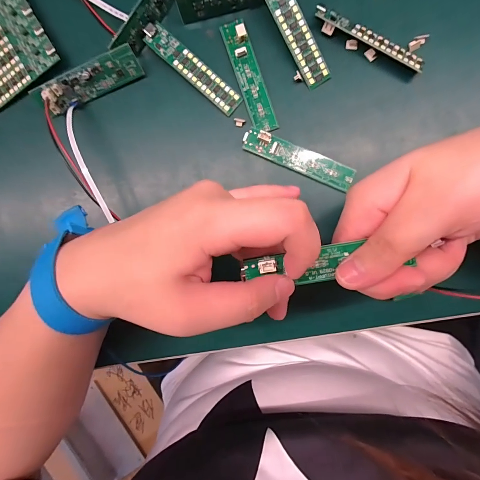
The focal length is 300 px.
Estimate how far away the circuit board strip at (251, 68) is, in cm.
21.8
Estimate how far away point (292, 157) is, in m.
0.215
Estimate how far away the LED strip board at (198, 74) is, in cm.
22.0
